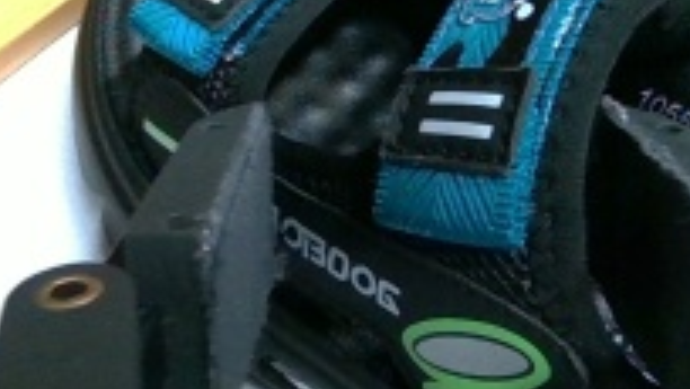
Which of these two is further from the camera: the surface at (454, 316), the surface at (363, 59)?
The surface at (363, 59).
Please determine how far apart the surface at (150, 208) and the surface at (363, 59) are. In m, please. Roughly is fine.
0.07m.
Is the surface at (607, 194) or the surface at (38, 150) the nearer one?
The surface at (607, 194).
